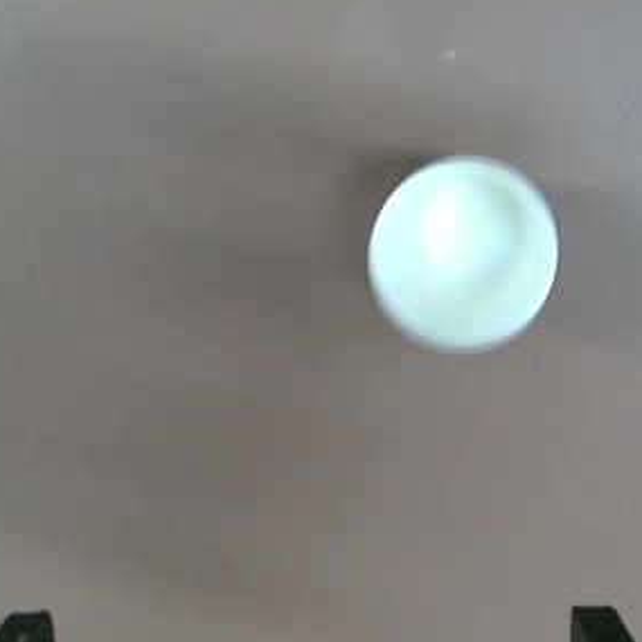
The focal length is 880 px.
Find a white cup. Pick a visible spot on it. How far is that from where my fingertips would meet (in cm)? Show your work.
Where the fingertips would meet: pixel (313, 620), depth ≈ 16.4 cm
White cup: pixel (462, 242), depth ≈ 37.8 cm
Forward = object depth − fingertip depth = 37.8 − 16.4 = 21.4 cm
Right of the fingertips ≈ 5.1 cm
Down from the fingertips ≈ -8.6 cm
Total distance = √(forward² + right² + down²) = √(21.4² + 5.1² + (-8.6)²) = 23.6 cm
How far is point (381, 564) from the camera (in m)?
0.48
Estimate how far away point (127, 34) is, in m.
0.45
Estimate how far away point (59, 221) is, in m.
0.47
